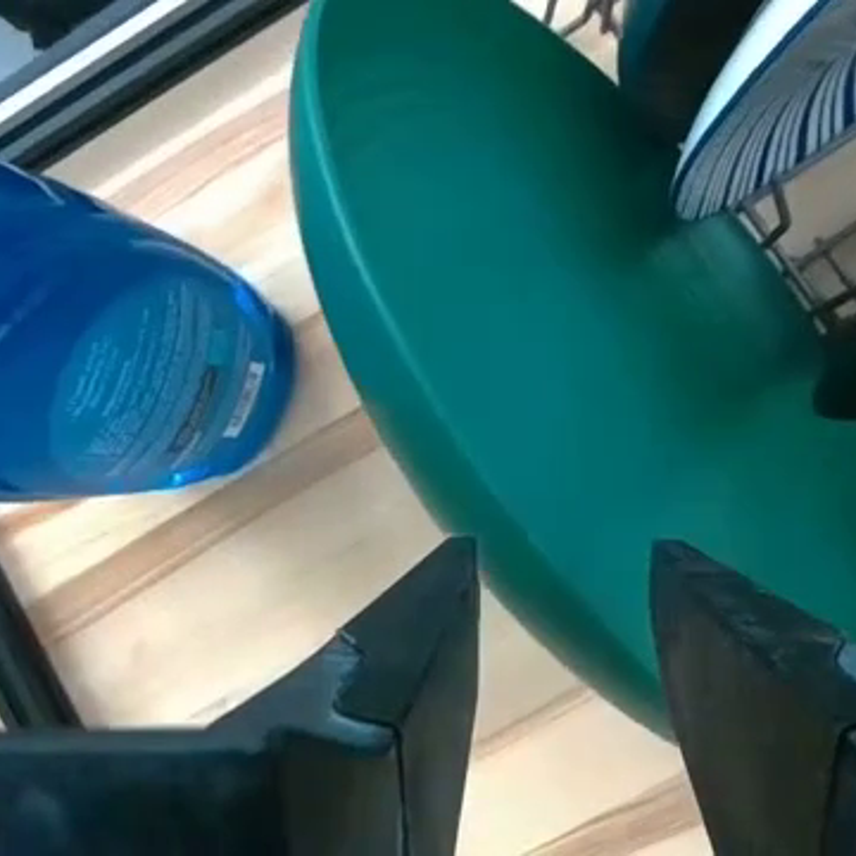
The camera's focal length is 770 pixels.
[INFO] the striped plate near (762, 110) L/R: right
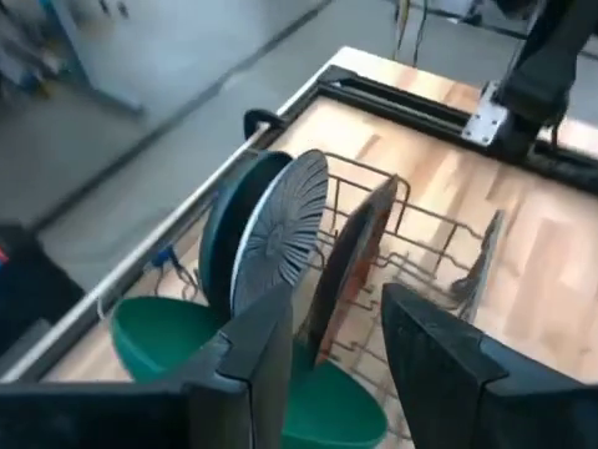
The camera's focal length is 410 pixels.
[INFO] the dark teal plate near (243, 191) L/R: left
